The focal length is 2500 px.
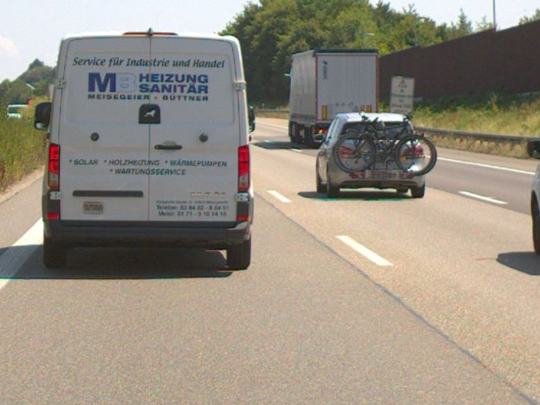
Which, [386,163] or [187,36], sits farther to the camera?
[386,163]

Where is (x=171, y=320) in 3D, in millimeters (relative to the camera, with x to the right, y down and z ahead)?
(-726, 860, 18377)

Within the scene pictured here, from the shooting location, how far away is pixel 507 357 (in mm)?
15926

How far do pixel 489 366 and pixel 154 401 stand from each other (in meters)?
2.87

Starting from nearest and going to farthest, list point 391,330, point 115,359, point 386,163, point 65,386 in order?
point 65,386 < point 115,359 < point 391,330 < point 386,163

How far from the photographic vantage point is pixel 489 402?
13318 millimetres

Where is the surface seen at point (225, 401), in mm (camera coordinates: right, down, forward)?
(-238, 1044, 13217)

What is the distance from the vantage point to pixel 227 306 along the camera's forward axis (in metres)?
19.5

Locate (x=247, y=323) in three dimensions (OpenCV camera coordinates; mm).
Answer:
(-160, 862, 17973)

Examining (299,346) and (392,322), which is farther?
(392,322)

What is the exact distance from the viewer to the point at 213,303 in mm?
20058

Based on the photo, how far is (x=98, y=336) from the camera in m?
16.9

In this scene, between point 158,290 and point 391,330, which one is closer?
point 391,330

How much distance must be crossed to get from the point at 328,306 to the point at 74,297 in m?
2.09

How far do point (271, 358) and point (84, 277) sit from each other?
748cm

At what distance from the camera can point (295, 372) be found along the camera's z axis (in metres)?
14.7

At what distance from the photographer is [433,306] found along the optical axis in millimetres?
20040

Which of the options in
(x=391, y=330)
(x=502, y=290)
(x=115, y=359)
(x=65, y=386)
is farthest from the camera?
(x=502, y=290)

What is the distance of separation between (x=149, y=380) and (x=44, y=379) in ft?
1.97

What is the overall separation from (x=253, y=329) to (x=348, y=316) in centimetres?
152

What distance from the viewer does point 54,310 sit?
752 inches

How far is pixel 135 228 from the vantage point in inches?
873

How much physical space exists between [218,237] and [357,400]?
8891 mm
